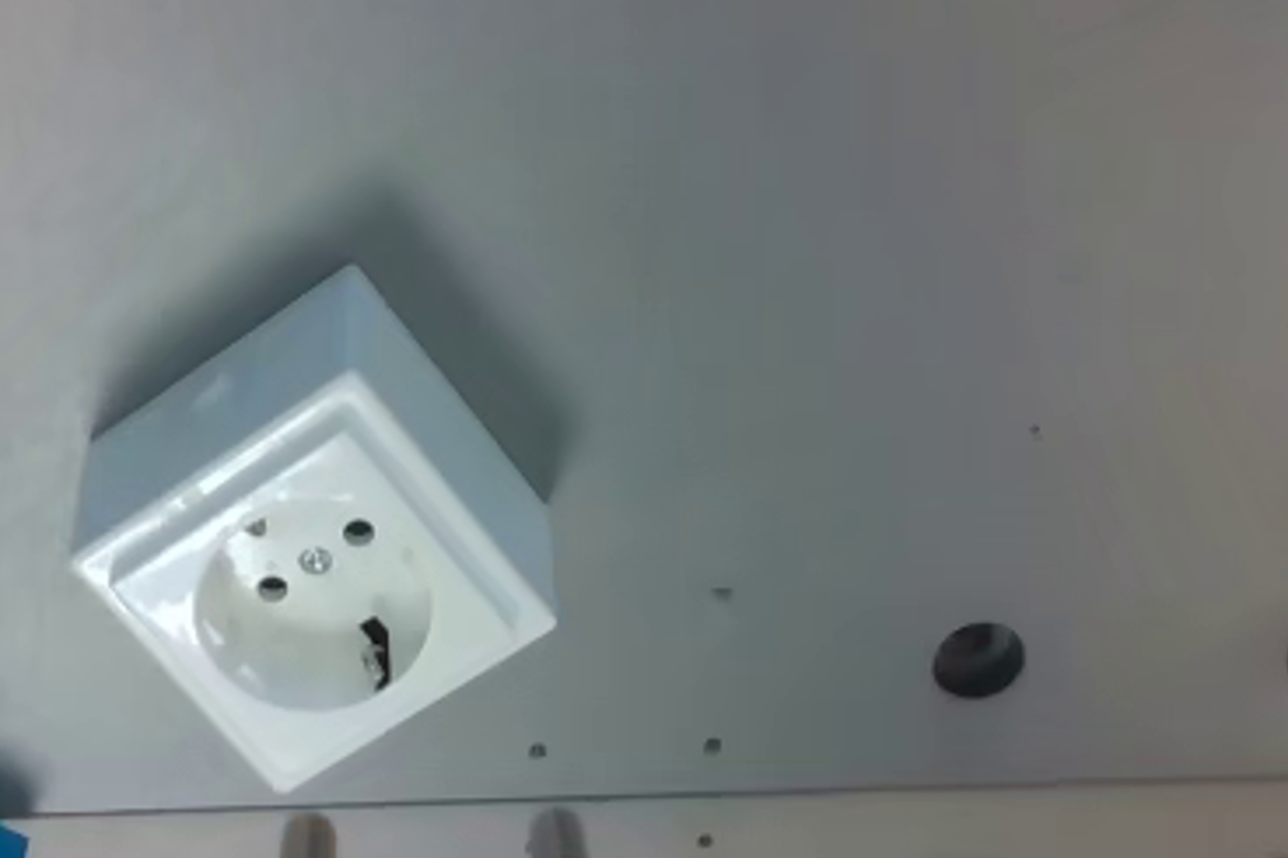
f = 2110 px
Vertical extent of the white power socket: 2 inches
